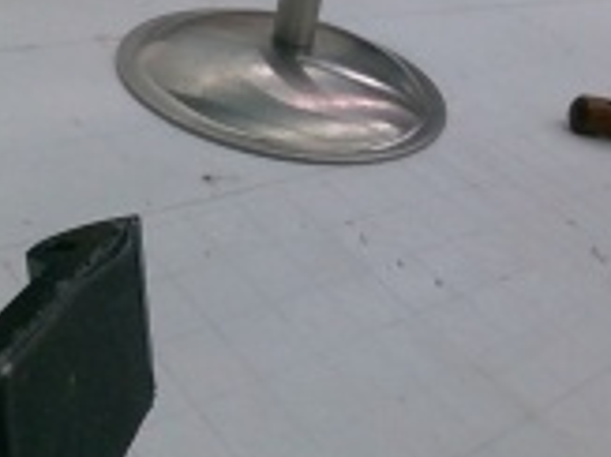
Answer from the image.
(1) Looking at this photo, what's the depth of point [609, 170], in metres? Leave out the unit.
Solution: 0.360
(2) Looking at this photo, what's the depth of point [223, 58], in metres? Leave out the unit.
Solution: 0.358
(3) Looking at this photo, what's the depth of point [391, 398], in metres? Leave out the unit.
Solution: 0.220
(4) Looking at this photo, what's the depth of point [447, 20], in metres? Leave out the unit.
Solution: 0.483
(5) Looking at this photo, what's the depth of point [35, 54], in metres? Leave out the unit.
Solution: 0.347
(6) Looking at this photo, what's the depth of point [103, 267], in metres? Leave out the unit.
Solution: 0.086
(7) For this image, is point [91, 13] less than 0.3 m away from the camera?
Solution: No.
